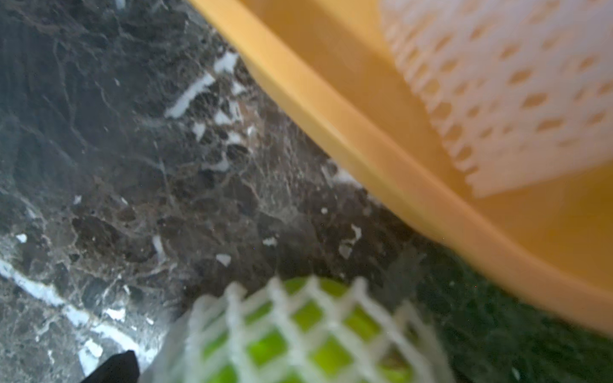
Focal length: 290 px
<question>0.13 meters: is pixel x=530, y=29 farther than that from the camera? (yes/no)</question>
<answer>no</answer>
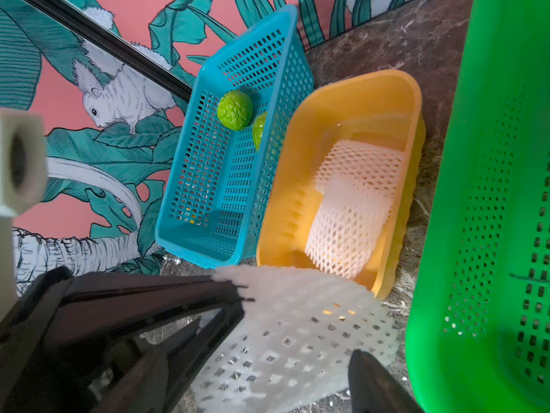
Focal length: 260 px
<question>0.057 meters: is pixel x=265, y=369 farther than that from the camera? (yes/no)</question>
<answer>yes</answer>
